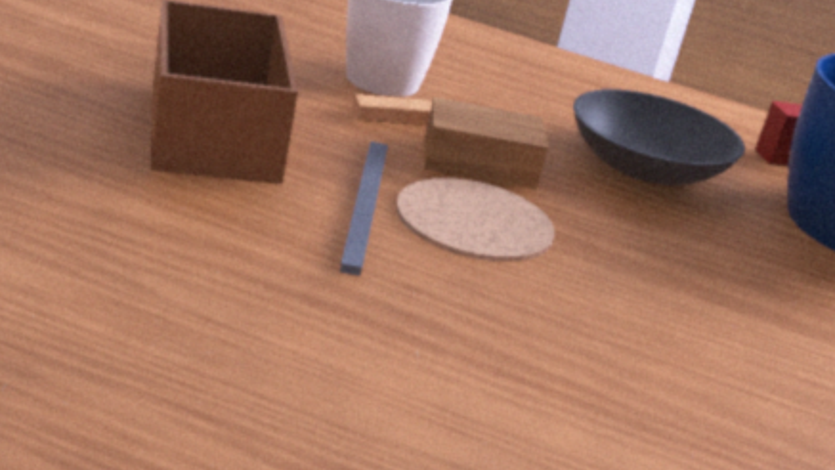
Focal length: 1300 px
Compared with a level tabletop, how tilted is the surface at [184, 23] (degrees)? 90 deg
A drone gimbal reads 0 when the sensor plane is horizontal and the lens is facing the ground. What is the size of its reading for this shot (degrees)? 63 deg
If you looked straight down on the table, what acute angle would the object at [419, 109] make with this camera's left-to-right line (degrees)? 16 deg
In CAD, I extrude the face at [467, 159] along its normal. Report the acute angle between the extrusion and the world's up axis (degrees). 90 deg
